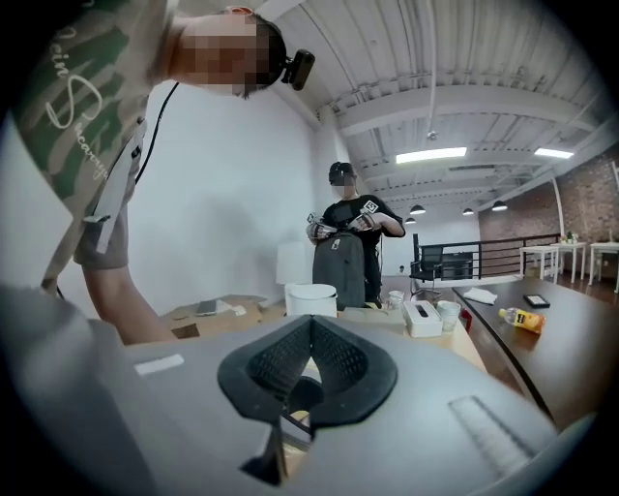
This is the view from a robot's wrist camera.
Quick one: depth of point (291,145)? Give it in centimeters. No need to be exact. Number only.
119
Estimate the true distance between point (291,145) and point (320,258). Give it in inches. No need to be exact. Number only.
43
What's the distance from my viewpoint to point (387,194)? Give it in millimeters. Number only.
4766
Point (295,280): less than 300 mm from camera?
no
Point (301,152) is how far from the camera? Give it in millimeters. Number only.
1320
